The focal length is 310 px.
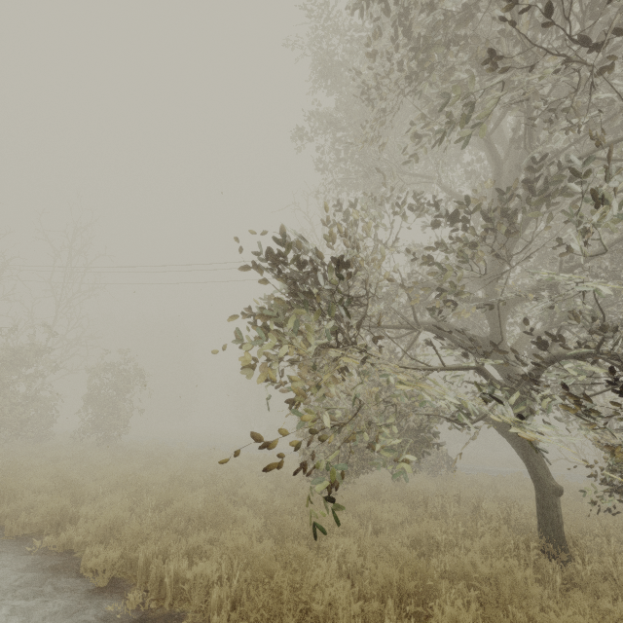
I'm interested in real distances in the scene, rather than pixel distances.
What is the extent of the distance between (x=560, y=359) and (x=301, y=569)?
5.38 metres

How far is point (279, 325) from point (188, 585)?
11.8 ft

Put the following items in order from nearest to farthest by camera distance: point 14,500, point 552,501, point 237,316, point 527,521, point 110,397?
point 237,316
point 552,501
point 14,500
point 527,521
point 110,397

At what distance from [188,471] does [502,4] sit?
13.6 metres

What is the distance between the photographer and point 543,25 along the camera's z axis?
262 centimetres

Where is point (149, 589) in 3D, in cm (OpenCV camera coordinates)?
(-217, 372, 417)

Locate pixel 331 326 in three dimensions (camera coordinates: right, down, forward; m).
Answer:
(0.21, 0.16, 3.29)

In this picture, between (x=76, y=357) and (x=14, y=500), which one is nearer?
(x=14, y=500)

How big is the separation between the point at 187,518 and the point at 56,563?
2.10 m

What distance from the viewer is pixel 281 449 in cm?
2481

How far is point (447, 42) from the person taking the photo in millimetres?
4676

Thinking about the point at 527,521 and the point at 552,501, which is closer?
the point at 552,501

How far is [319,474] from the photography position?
9.12 metres

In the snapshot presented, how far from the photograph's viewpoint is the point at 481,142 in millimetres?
8750

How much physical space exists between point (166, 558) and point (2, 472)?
23.3ft

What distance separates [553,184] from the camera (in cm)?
434

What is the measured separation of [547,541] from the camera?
5645 millimetres

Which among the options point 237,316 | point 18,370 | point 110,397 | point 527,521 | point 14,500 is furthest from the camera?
point 110,397

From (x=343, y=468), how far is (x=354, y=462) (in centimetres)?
660

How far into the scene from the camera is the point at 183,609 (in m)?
3.96

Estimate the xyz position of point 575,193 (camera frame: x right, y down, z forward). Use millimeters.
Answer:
(4723, -2113, 5566)

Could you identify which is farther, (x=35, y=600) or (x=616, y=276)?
(x=616, y=276)
